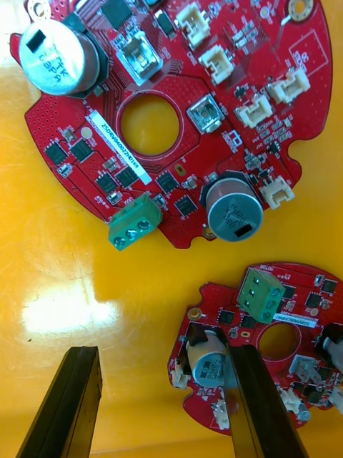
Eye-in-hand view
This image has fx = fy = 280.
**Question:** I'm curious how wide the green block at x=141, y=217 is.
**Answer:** About 1.9 cm.

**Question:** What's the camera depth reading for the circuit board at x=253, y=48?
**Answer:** Its depth is about 7.6 cm.

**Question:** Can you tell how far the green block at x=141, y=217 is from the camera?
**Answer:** Approximately 8.6 cm.

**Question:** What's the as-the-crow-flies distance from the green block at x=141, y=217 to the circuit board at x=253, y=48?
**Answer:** About 5.6 cm.

